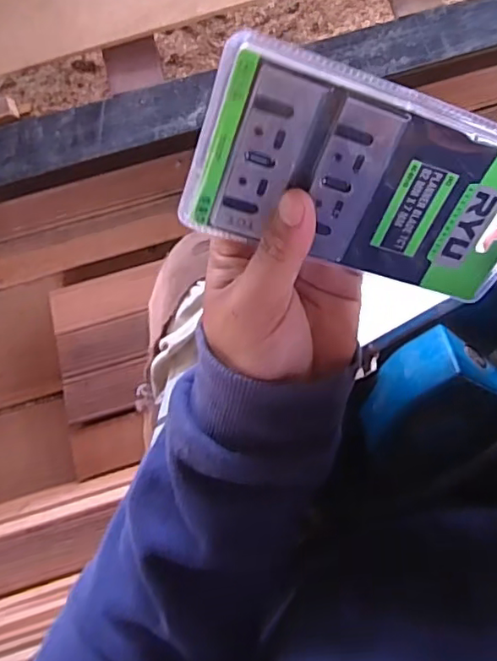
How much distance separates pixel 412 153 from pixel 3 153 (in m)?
0.891

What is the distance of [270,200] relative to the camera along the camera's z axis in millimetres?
244

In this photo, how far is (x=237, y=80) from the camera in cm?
20.8

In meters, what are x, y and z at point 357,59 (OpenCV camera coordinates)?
(0.179, -0.461, 0.830)

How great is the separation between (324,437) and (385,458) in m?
0.039

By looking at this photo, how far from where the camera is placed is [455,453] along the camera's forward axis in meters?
0.302

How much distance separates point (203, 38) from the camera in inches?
70.95

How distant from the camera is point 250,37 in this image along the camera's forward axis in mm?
199

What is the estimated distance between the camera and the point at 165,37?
1.777 m

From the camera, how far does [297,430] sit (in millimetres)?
291

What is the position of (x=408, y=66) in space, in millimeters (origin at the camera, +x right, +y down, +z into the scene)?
(269, -450, 822)

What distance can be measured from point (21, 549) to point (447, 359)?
81.1cm

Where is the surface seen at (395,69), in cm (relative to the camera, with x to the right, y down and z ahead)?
(24.5, -44.4, 82.5)

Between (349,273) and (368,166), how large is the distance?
71 mm

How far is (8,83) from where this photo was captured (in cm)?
191.3

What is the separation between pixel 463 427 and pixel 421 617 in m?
0.092

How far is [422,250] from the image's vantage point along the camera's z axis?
25.8cm

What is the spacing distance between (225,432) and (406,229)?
129 millimetres
